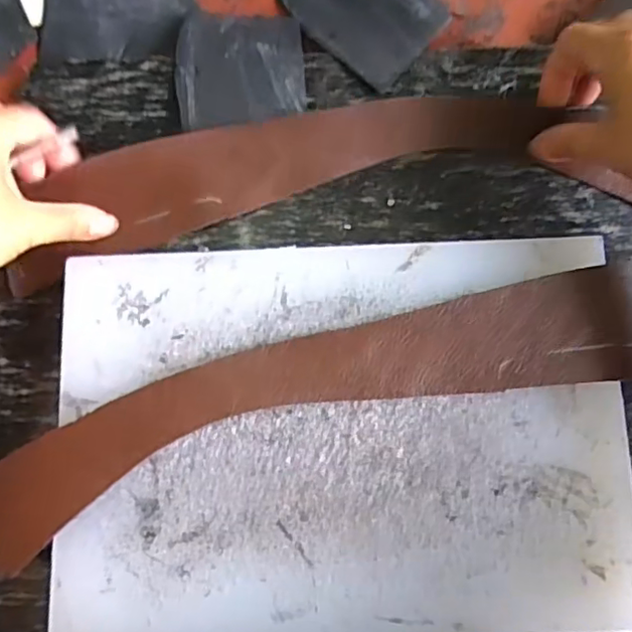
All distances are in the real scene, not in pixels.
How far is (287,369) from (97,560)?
5.28 inches

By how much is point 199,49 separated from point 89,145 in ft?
0.301

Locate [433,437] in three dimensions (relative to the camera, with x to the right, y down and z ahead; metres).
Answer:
(0.061, 0.063, 0.306)

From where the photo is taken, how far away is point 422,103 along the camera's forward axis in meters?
0.361

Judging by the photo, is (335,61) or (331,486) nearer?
(331,486)

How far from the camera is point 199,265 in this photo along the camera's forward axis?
33.3 centimetres

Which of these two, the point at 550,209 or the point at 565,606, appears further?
the point at 550,209

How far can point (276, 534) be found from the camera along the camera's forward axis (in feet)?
0.989

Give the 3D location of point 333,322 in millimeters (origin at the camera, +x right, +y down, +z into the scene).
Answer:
(10, 4, 323)

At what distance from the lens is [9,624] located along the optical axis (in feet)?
1.070

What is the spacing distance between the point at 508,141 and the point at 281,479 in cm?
24.2

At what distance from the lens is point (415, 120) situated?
36.2 centimetres

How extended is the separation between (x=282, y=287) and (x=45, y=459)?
0.152 m

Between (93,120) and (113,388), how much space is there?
0.172 metres

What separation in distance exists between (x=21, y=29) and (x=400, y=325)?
31.4 cm

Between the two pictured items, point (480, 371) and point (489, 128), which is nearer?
point (480, 371)

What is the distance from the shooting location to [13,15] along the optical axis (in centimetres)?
40.9

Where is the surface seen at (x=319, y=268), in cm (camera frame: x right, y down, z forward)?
(0.2, -2.6, 32.8)

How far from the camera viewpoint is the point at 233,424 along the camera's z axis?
1.033 feet

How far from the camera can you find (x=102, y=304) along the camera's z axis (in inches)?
13.06

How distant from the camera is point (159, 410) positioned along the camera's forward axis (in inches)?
12.34
